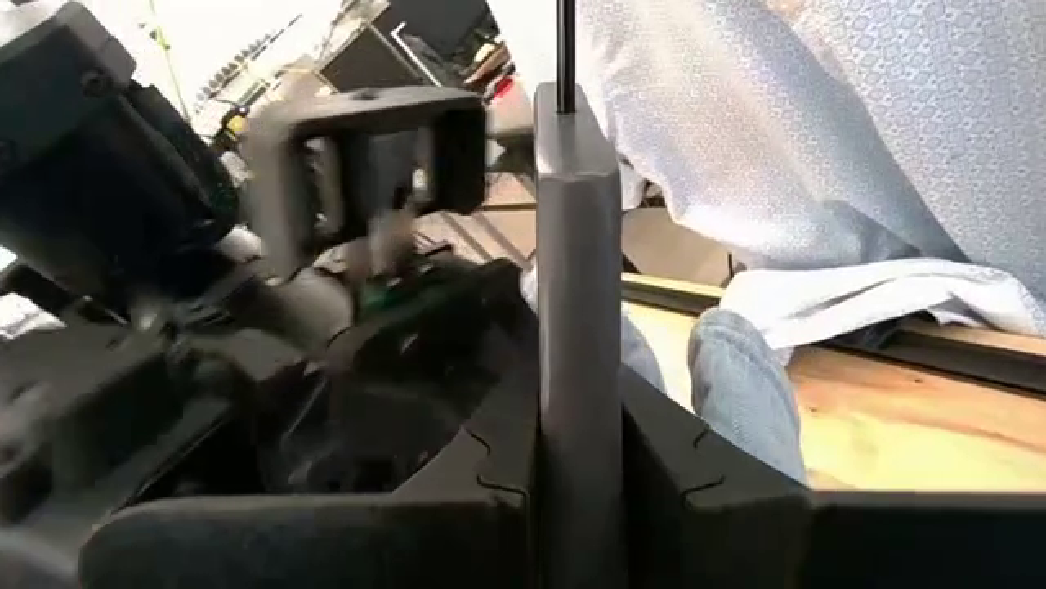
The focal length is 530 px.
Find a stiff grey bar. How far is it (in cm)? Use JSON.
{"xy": [579, 185], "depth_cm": 7.5}
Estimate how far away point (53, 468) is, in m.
0.106
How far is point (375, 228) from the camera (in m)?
0.132
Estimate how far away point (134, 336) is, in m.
0.134
